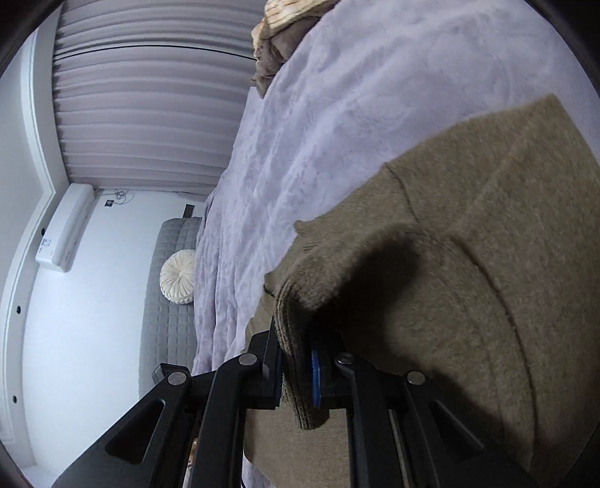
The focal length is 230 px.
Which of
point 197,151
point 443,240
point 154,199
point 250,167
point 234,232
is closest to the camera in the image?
point 443,240

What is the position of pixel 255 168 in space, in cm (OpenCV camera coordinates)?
(-8.6, -19.8, 49.0)

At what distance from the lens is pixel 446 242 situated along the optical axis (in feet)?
0.262

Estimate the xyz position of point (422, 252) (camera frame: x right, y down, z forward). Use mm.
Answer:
(56, -2, 89)

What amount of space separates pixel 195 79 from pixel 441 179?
1753mm

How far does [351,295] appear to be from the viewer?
0.118 m

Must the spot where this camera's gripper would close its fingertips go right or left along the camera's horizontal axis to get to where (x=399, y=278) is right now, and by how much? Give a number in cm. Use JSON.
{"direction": "right", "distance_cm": 4.8}

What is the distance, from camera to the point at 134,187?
1915 millimetres

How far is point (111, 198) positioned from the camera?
1797 mm

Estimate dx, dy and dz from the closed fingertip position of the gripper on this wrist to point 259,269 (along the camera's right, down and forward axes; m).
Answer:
(-0.056, -0.015, 0.241)

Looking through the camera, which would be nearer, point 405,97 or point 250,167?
point 405,97

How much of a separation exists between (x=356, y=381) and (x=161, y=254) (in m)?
1.813

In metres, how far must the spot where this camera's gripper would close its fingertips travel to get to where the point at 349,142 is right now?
0.123

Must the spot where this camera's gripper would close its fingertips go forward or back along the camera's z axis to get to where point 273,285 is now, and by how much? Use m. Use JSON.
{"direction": "forward", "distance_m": 0.159}

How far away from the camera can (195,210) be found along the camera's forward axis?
2163 mm

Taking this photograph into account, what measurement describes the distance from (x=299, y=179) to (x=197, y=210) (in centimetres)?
222.9

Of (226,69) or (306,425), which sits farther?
(226,69)

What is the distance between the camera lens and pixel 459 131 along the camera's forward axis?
0.071 m

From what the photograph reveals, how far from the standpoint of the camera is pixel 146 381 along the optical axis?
1.076 m

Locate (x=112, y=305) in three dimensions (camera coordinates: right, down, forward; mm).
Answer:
(-1431, 389, 1373)

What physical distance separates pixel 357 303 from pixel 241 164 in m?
0.781

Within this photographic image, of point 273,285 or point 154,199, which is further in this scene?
point 154,199

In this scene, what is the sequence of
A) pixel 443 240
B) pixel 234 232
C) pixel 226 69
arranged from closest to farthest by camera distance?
pixel 443 240, pixel 234 232, pixel 226 69

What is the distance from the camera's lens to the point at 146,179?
1.866 meters

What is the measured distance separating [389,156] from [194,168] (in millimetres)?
2148

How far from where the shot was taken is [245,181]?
0.547 metres

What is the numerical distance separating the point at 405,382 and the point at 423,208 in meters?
0.076
